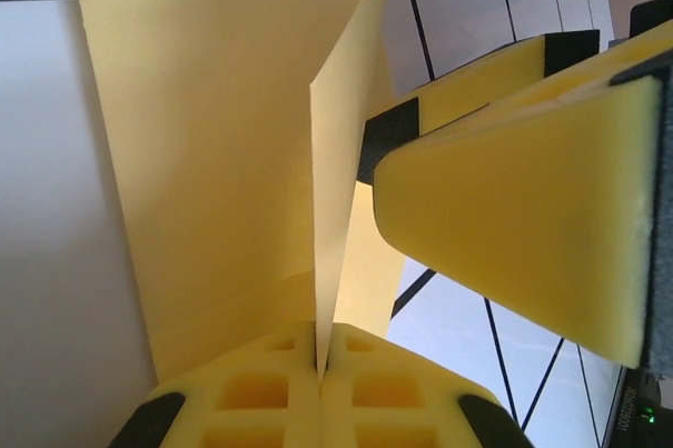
* **lateral correction for the yellow paper sheet at (x=217, y=16):** Left.
* **Vertical end effector aim correction toward the yellow paper sheet at (x=217, y=16) (wrist cam):** Up.
